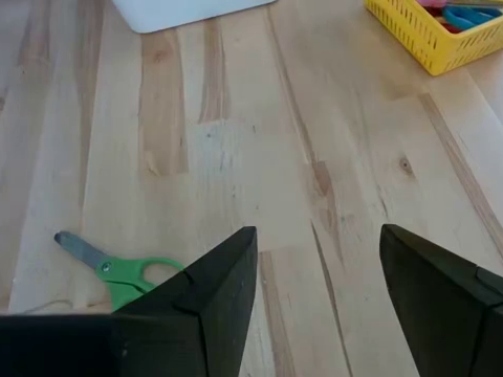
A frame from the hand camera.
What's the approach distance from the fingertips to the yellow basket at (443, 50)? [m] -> 0.212 metres.
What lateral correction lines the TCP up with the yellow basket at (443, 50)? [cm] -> Right 11.5 centimetres.
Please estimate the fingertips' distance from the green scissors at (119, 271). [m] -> 0.190 metres.
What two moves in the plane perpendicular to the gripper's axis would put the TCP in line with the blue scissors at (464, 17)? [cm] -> Right 15.8 centimetres; up 9.4 centimetres.
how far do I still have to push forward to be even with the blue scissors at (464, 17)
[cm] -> 27.6 centimetres.
